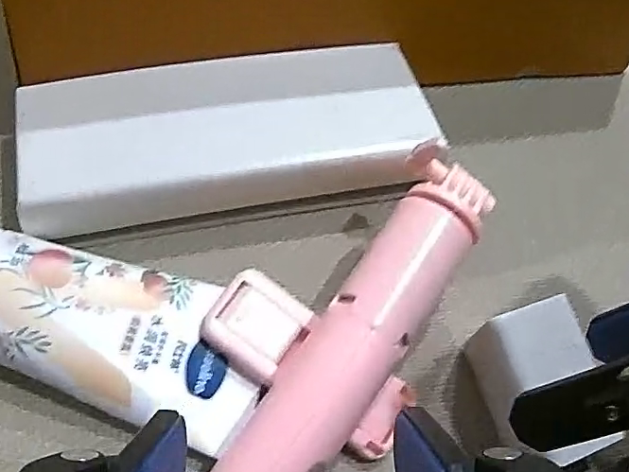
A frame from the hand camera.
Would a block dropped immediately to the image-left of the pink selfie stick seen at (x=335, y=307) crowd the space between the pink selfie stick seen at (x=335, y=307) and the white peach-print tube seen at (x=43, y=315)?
yes
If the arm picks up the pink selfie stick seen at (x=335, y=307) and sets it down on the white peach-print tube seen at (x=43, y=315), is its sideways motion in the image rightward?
no
